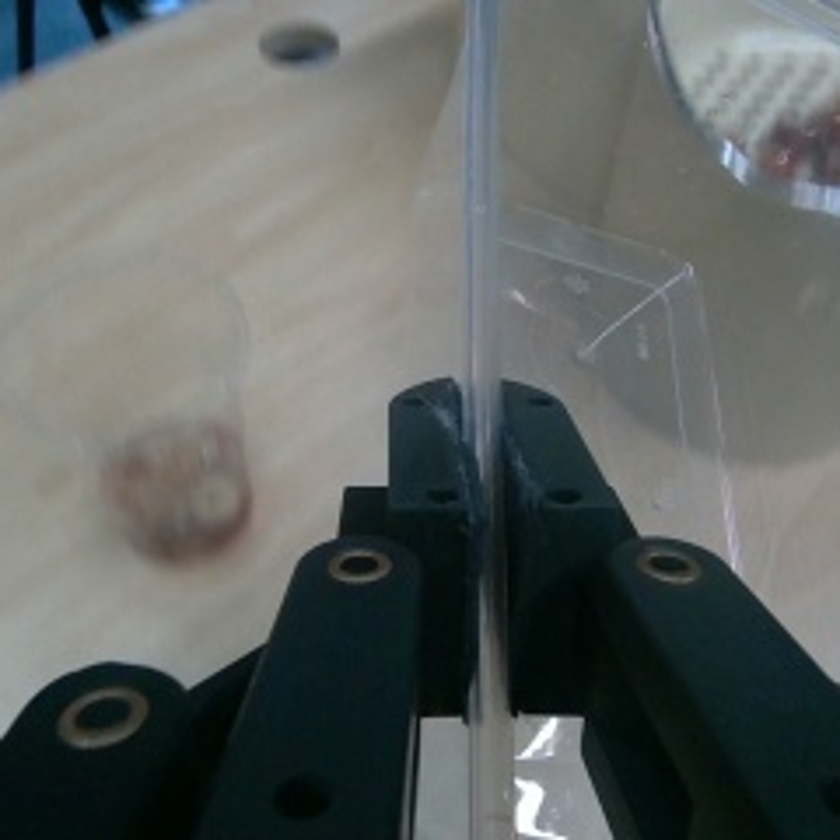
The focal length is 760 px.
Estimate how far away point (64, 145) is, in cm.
40.8
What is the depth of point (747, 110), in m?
0.262
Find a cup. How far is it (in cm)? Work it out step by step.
Location: (117, 348)
Opposite edges: (6, 409), (236, 404)
Size in pixels = √((236 − 6)² + (409 − 404)²) = 230 px
True size ≈ 9.4 cm
Depth = focal length × true size / size in pixels = 760 × 9.4 / 230 = 31.1 cm
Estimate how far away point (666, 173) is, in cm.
25.2
